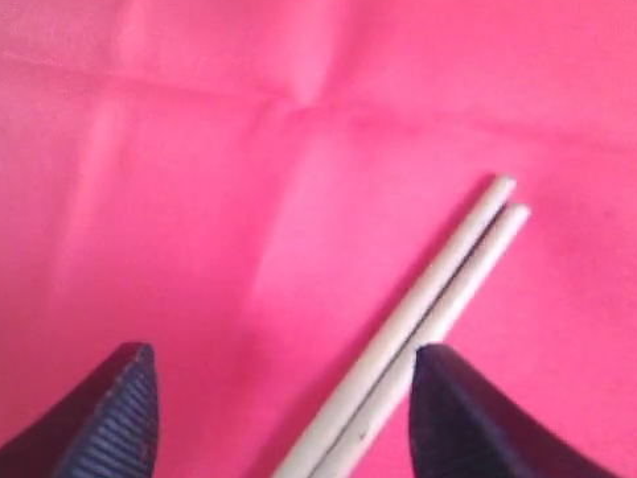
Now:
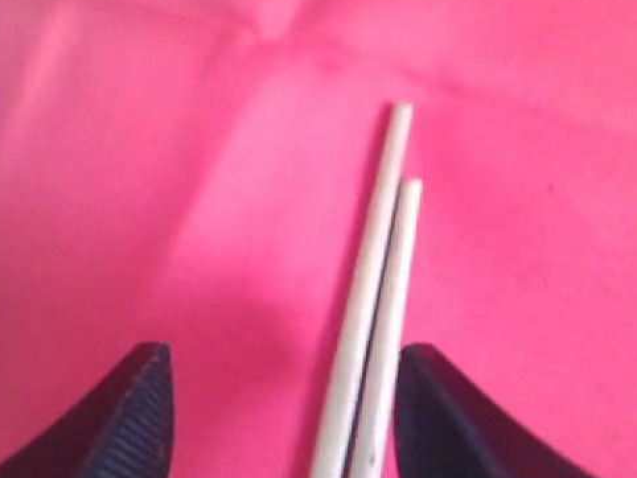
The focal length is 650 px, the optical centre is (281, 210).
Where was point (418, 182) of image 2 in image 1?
moved
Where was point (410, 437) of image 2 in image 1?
on the gripper
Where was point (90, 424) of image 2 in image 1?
on the gripper
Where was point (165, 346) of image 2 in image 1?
on the gripper
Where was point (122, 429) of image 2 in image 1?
on the gripper
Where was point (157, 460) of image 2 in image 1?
on the gripper
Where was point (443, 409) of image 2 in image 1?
on the gripper
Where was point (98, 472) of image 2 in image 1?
on the gripper
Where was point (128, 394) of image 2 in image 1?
on the gripper
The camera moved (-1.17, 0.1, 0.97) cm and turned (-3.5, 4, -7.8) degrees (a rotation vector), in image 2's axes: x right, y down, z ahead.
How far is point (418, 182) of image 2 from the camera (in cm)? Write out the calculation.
Same point in image 1: it moved, so can't triangulate
Estimated depth ≈ 15.5 cm
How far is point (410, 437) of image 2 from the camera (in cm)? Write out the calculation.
Same point in image 1: it moves with the camera, so can't triangulate
Estimated depth ≈ 10.8 cm
